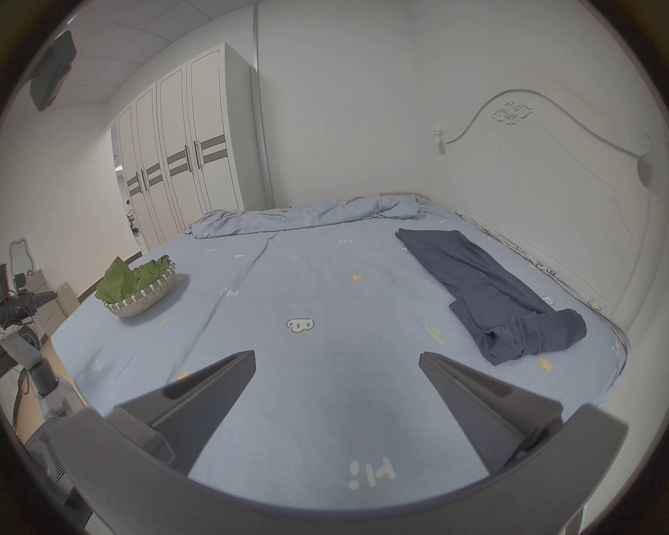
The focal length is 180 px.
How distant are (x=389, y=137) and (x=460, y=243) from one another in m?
1.502

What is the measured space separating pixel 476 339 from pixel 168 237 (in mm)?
2472

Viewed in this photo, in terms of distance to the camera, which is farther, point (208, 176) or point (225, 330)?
point (208, 176)

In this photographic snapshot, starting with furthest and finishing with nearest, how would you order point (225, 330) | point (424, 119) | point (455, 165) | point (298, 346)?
point (424, 119) > point (455, 165) > point (225, 330) > point (298, 346)

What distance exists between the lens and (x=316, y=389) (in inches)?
8.54

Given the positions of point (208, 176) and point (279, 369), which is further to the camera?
point (208, 176)

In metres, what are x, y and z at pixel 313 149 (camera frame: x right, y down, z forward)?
(-0.203, -1.169, 1.579)

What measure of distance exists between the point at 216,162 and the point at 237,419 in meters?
1.677

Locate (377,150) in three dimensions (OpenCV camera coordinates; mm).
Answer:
(428, -1159, 1557)

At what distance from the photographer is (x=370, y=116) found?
1389mm

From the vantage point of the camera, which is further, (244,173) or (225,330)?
(244,173)

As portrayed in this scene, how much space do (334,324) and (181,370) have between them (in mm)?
295

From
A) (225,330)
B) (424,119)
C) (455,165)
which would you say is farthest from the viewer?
(424,119)

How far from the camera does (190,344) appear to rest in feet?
0.921

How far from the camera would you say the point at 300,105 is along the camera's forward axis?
134.7 cm

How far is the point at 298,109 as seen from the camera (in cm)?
137.3

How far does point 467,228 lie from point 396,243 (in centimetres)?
42.8

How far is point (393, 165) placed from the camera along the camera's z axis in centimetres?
162.0

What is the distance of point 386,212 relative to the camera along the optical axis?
937 millimetres

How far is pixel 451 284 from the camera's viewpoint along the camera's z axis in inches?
14.84

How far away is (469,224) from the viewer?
770 millimetres

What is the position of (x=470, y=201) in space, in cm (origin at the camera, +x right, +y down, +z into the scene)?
(75.7, -37.2, 81.8)

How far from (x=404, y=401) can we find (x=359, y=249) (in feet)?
1.556
